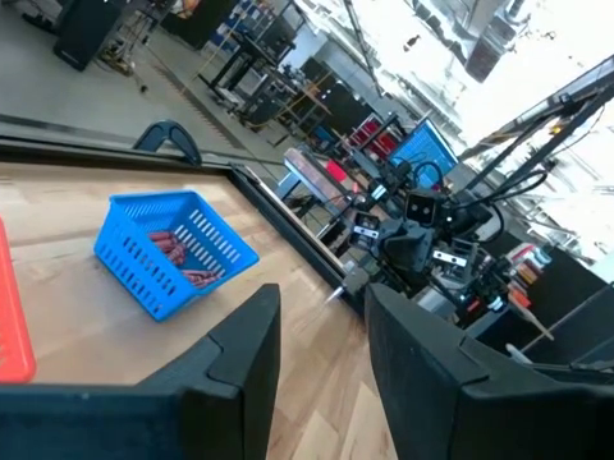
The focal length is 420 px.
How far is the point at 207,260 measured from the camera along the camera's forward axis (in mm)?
470

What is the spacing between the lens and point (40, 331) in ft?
0.868

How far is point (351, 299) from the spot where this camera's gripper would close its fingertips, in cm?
66.8

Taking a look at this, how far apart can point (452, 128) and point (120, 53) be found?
3496 mm

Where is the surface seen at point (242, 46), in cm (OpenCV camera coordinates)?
(-87.7, -247.0, 554.8)

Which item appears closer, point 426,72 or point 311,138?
point 426,72

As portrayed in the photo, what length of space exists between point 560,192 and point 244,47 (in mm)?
4184

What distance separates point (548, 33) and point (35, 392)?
4088 mm

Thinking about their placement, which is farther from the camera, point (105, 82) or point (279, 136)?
point (279, 136)

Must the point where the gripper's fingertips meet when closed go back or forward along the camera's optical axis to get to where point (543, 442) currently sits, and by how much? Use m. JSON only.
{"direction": "back", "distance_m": 0.065}

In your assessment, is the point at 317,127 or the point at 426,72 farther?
the point at 317,127

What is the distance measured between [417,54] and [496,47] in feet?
2.687

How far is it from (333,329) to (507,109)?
4.170 metres

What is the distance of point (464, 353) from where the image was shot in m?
0.069

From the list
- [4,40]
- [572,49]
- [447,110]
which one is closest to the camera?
[4,40]

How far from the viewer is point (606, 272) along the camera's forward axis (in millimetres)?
4255

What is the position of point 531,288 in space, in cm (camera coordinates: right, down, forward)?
(247.6, 64.6, 465.7)

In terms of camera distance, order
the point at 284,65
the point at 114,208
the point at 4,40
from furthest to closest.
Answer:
the point at 284,65
the point at 4,40
the point at 114,208

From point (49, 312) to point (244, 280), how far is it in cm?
27.6

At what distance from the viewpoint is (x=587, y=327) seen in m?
3.943

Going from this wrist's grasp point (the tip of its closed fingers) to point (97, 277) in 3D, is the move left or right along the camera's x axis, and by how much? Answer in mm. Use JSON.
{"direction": "left", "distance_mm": 183}

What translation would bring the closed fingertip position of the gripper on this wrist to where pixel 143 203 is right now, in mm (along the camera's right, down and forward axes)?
(-163, -45, 283)

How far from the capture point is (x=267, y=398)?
8.0 cm

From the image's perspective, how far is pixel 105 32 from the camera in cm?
312.4

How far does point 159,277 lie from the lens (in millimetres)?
339

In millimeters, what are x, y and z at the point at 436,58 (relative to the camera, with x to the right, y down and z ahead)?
(1345, -1791, 4368)

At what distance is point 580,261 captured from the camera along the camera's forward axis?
14.768 feet
